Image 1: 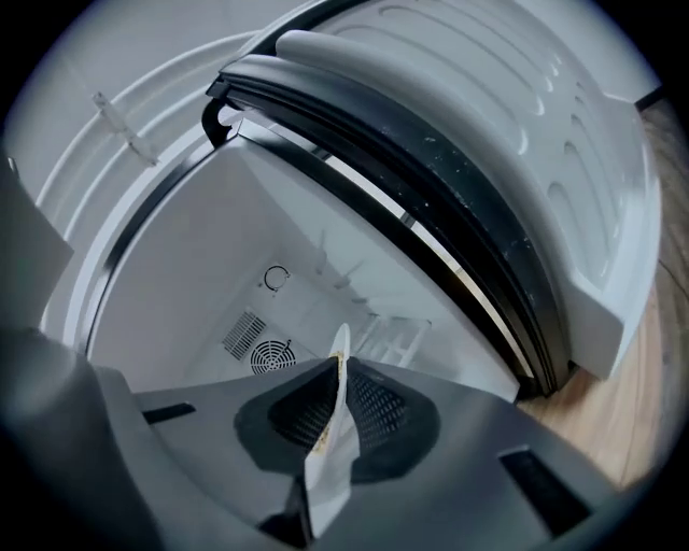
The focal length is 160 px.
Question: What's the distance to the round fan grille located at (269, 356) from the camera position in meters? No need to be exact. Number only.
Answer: 0.26

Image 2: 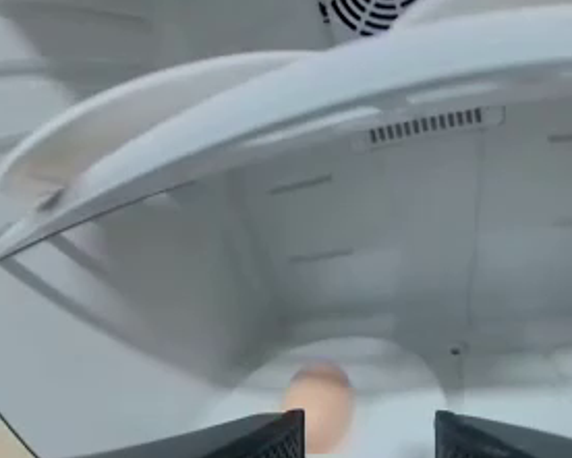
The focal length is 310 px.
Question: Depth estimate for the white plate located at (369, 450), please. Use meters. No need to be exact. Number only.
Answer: 0.15

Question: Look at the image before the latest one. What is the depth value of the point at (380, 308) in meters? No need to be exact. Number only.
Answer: 0.21

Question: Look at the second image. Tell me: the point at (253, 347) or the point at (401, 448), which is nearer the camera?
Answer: point at (401, 448)

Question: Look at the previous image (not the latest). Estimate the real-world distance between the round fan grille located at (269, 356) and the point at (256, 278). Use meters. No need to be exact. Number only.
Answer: 0.14

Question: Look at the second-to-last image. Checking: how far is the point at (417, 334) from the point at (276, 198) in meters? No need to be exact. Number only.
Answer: 0.18

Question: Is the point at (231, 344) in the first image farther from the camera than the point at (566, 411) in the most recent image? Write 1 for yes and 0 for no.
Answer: 1

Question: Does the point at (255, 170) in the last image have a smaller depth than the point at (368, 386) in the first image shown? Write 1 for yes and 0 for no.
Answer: 0

